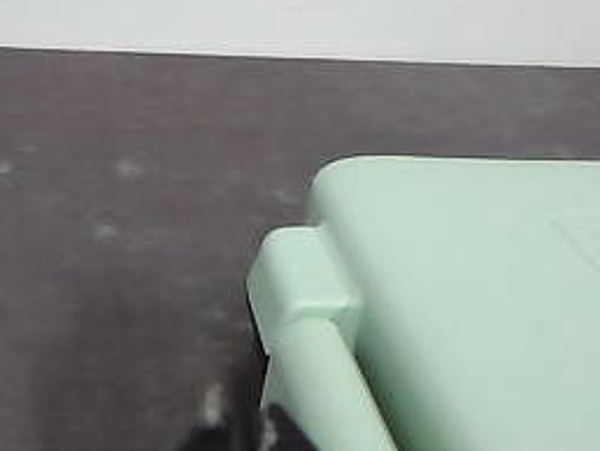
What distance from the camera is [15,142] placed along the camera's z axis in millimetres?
558

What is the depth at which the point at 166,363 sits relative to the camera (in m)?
0.394

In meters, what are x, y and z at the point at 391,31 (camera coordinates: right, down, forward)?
(0.066, -0.140, 0.758)

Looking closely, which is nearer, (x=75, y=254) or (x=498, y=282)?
(x=498, y=282)

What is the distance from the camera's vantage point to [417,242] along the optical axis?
0.314 metres

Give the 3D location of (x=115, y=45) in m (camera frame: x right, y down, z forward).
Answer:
(-0.126, -0.123, 0.711)

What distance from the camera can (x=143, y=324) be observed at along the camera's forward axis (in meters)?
0.417

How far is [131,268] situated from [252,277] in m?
0.137

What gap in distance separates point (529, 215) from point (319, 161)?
252 mm

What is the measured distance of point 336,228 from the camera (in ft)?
1.067

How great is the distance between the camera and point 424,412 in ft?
0.834

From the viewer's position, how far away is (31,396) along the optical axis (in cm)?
36.7

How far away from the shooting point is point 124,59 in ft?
2.305

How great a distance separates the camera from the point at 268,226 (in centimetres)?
50.5

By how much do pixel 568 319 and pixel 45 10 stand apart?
1.635 feet

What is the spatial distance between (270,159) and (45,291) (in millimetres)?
184

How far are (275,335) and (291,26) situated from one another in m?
0.475

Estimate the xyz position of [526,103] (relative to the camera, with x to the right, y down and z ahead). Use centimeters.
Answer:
(14.9, -8.1, 70.2)

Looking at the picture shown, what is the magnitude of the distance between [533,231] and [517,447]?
11.0 cm
